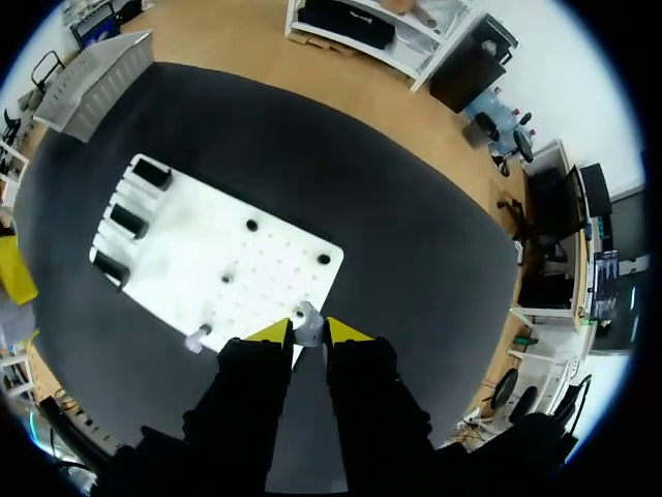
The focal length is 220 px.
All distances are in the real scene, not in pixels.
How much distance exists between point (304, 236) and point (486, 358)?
0.398 m

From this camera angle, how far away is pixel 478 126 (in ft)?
3.843

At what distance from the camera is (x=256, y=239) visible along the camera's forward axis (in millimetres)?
219

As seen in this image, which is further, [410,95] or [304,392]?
[410,95]

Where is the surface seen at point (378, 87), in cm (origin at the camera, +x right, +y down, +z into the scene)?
(43.2, -109.2, 122.6)

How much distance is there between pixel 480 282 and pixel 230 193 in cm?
38.5

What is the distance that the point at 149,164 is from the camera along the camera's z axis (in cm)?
18.3

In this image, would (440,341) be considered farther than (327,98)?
No

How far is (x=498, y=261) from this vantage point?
297 millimetres

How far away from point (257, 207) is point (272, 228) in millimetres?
30

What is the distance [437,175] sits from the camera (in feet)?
0.937

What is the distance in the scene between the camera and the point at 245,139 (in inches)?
9.27

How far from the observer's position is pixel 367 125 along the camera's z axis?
27.4cm

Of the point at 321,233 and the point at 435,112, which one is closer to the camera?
the point at 321,233

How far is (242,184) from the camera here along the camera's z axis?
228mm

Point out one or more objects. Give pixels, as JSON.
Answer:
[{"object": "pale earbud", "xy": [307, 322]}]

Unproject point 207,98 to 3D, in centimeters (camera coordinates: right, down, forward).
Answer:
(-15.6, -20.3, 23.4)

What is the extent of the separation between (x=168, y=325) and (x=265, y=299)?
12.1 cm
